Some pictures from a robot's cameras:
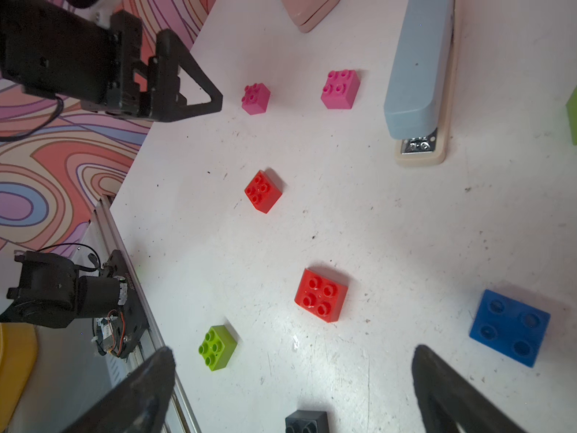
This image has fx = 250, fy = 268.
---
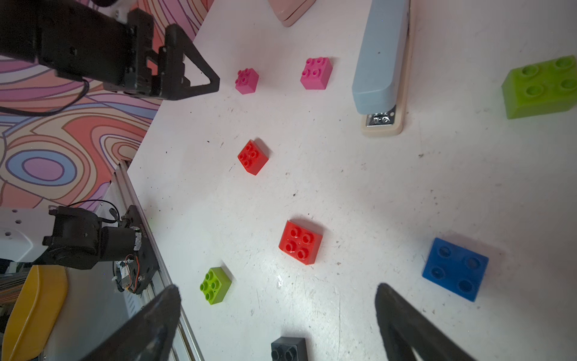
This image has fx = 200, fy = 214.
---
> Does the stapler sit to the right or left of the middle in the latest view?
Right.
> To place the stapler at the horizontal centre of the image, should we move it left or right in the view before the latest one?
Left.
